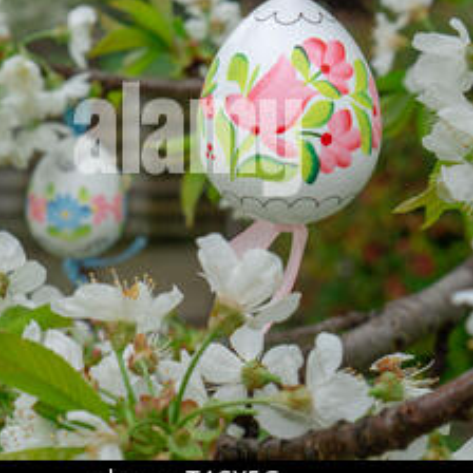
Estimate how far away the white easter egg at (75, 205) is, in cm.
77.4
